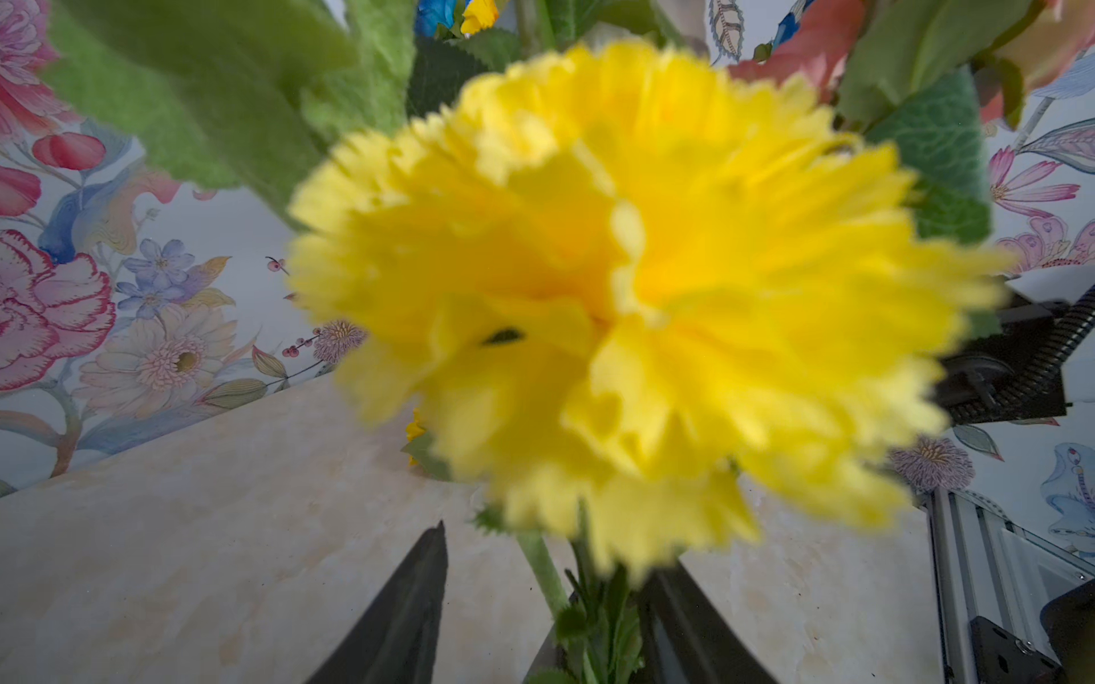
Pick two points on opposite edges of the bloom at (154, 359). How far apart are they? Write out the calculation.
Actual size ≈ 9.8 cm
Edge pixels: (130, 326), (186, 402)
Size in the image = √((186 - 130)² + (402 - 326)²) = 94 px
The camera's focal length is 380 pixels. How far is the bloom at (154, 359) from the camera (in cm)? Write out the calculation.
Depth = focal length × actual size / size in the image = 380 × 9.8 / 94 = 39.6 cm
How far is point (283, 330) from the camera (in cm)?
50.0
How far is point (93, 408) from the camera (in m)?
0.388
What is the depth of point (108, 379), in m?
0.388
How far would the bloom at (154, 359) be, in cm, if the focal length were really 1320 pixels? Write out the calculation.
Depth = focal length × actual size / size in the image = 1320 × 9.8 / 94 = 137.6 cm
